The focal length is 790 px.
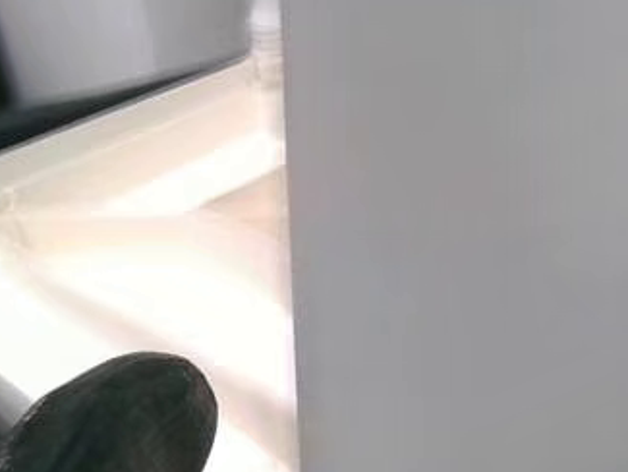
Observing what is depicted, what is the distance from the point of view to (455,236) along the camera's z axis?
2.17 inches

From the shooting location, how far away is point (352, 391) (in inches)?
2.42

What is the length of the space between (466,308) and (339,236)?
11 millimetres

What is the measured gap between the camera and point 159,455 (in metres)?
0.081

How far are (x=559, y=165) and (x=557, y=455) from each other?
2.5 centimetres

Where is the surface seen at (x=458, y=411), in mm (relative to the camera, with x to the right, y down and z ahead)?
(11, 14, 59)

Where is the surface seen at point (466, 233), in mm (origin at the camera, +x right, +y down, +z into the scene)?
(11, 0, 55)

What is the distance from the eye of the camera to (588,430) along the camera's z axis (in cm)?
6.2

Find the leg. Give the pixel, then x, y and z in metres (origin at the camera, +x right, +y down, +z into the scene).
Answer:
(503,324), at (0.014, 0.007, 0.057)

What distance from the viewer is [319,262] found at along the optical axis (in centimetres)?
6.0

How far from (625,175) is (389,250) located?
1.8 cm

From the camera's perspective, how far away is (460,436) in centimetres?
6.0

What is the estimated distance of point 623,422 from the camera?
6.4 centimetres

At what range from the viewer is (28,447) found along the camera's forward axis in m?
0.068
